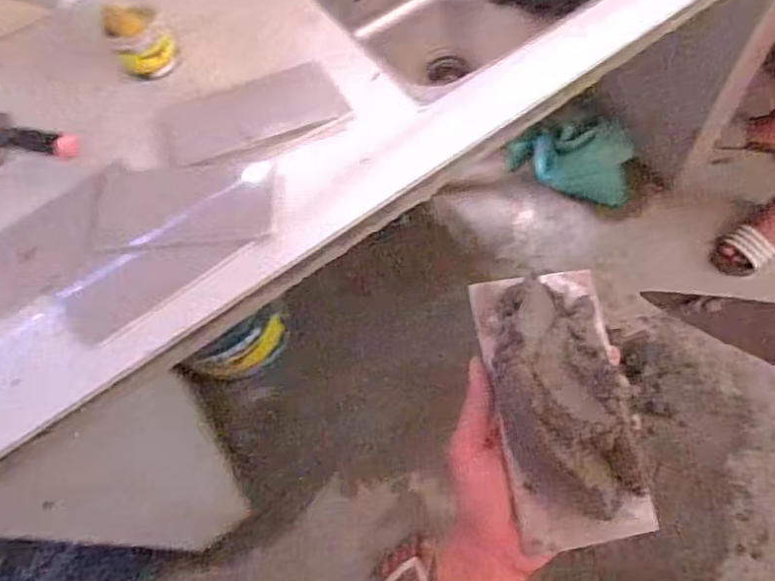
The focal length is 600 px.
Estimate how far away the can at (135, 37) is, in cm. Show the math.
Edges: (117, 3), (157, 78)
Actual span ≈ 11.1 cm
Span in the image = √((157 − 117)² + (78 − 3)²) = 85 px
Distance from the camera = focal length × actual span ÷ span in the image = 600 × 11.1 ÷ 85 = 78.4 cm
